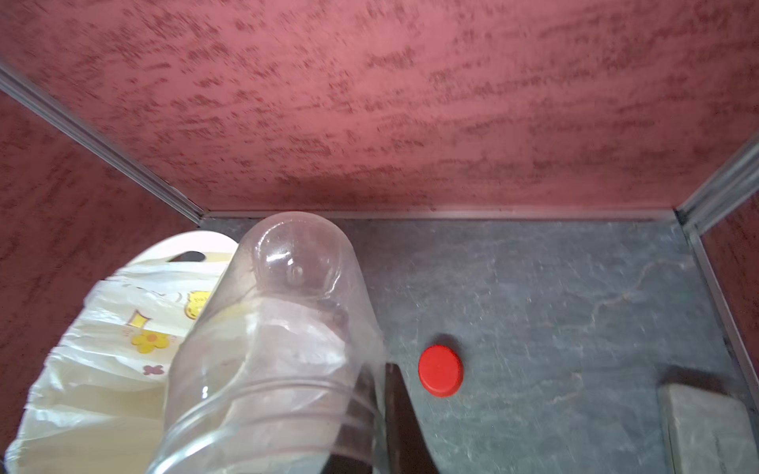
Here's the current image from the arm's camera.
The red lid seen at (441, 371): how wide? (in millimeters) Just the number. 67
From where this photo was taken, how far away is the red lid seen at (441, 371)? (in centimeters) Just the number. 41.3
